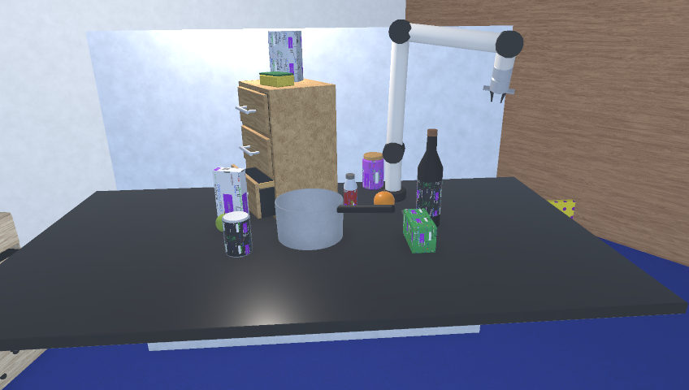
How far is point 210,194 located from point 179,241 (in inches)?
15.90

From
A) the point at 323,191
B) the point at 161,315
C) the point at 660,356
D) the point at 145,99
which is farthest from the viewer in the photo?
the point at 660,356

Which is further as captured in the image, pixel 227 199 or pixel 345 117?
pixel 345 117

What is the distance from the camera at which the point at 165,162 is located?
194.5cm

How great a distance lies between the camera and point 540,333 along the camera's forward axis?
7.741 feet

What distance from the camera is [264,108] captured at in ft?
4.417

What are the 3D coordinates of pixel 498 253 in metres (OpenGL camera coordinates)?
(0.421, -0.161, -1.233)

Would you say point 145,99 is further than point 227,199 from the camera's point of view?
Yes

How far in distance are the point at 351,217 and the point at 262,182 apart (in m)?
0.401

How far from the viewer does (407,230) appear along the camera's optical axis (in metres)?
1.296

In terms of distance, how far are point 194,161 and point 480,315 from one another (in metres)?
1.416

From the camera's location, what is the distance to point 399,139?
155.0cm

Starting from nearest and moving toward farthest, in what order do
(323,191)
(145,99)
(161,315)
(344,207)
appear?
1. (161,315)
2. (344,207)
3. (323,191)
4. (145,99)

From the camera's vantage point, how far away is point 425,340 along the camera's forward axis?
232.2 centimetres

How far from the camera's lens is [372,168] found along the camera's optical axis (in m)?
1.694

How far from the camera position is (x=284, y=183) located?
1.432m

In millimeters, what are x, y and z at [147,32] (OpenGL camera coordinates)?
(-770, 637, -1761)

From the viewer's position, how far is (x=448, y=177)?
2060 millimetres

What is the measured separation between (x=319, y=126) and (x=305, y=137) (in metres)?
0.061

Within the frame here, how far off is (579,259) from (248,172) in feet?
3.613

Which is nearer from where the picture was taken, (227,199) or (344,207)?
(344,207)

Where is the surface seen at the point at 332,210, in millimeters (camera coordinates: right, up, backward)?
(-33, -44, -1255)

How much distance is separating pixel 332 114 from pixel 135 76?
0.912 meters
